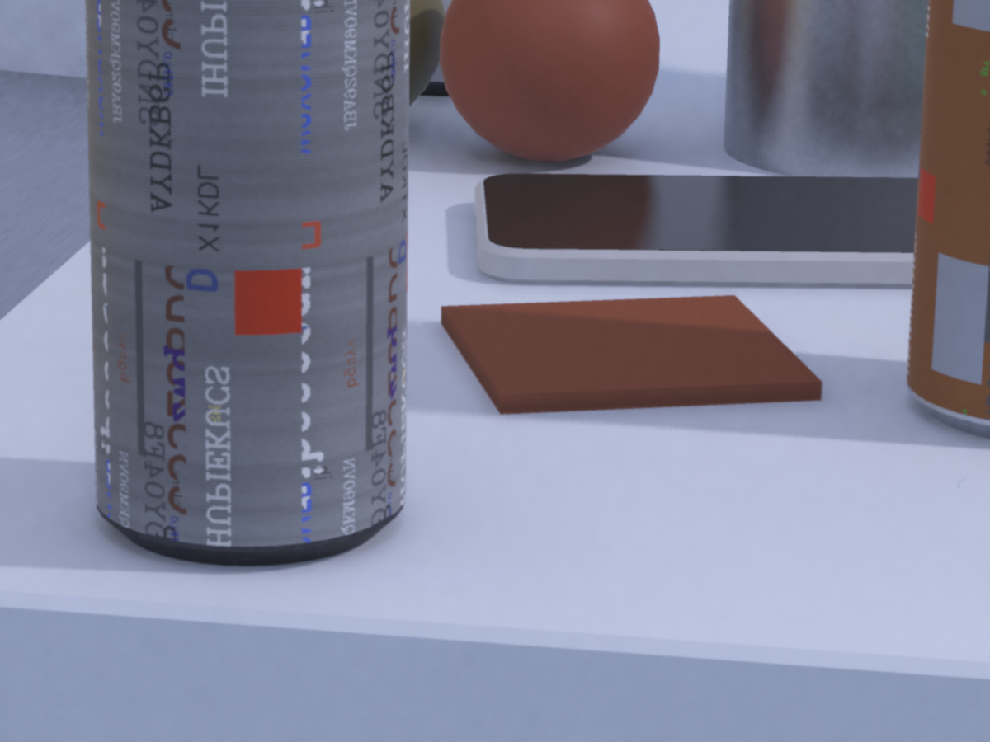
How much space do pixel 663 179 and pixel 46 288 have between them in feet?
0.522

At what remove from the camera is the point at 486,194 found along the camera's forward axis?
737 millimetres

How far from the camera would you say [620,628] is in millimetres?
494

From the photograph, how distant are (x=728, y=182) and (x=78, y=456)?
0.763 feet

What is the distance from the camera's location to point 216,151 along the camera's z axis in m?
0.493

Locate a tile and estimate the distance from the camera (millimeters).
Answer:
[625,354], 626 millimeters

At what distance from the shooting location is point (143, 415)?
511 mm

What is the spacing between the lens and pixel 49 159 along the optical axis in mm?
3766

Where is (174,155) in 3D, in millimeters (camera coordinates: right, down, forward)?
(-51, -34, 495)

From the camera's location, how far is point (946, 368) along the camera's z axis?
58.9 centimetres

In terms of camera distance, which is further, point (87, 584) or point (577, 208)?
point (577, 208)

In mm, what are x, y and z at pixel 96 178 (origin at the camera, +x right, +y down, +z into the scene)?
(-65, -31, 510)

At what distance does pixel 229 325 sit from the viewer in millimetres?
501

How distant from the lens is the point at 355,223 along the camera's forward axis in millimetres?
504

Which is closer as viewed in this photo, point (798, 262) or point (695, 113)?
point (798, 262)

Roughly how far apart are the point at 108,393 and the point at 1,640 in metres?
0.045

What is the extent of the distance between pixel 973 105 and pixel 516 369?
10.5 centimetres
